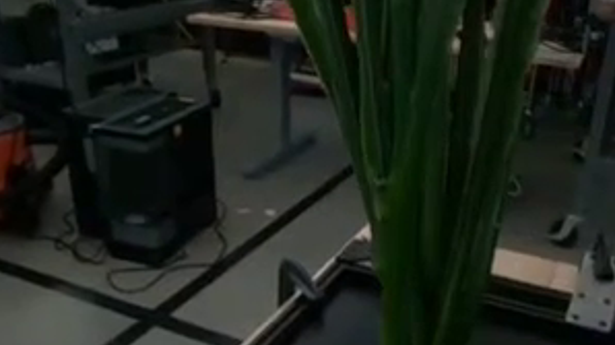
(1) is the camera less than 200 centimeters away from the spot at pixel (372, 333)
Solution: Yep
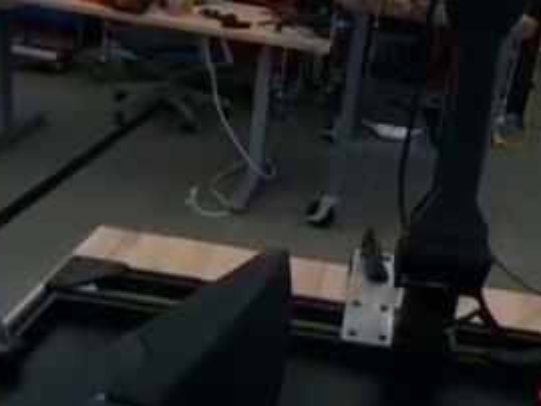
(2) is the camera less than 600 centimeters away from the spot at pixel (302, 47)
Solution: Yep
